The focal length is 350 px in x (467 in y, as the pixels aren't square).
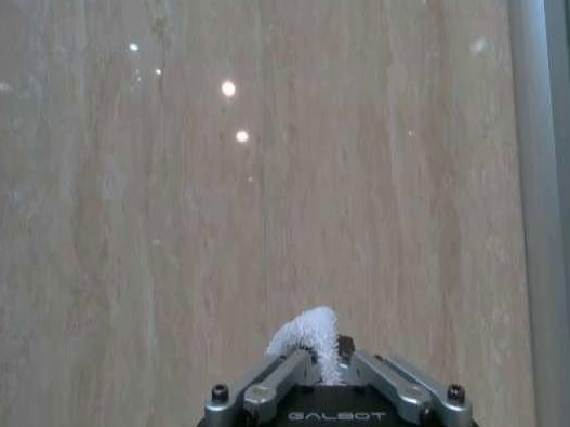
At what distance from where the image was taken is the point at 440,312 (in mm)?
297

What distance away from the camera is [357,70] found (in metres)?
0.314

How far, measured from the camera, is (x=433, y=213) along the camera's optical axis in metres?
0.304

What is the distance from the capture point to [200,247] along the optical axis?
0.294 meters

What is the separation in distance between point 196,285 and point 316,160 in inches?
5.03

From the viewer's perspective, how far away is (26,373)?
0.282 metres

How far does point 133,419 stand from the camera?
0.917 feet

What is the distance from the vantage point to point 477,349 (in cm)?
29.5

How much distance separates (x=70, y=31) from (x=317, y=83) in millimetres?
208

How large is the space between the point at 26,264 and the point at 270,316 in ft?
0.642

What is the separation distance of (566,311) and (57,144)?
41.9 cm

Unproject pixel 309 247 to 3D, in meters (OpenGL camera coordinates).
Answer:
(0.022, -0.022, -0.297)

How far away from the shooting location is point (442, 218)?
304 millimetres

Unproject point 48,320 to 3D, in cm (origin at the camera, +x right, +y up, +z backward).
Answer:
(-18.5, -6.4, -28.5)

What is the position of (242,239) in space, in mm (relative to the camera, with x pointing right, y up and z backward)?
(-34, -17, -296)

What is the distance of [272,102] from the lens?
308mm

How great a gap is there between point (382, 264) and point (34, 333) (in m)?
0.284

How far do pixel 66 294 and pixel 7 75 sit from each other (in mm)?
143
